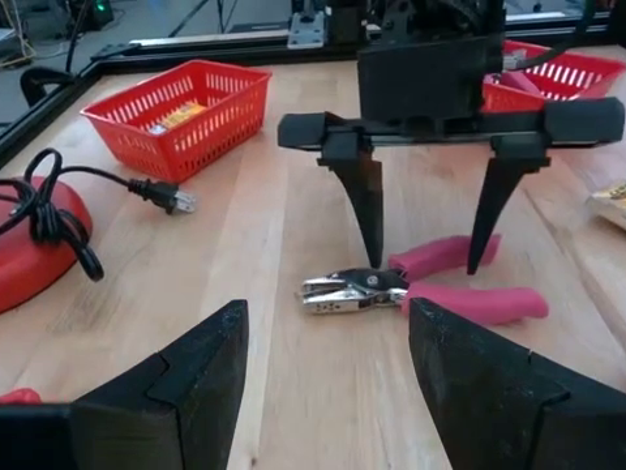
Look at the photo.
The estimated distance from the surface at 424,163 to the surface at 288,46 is 34.1 cm.
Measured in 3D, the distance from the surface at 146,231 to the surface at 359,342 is 19.3 cm.
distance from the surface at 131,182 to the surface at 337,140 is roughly 18.0 cm
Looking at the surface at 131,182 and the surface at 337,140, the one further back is the surface at 131,182.
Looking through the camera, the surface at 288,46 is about 62.0 cm away.
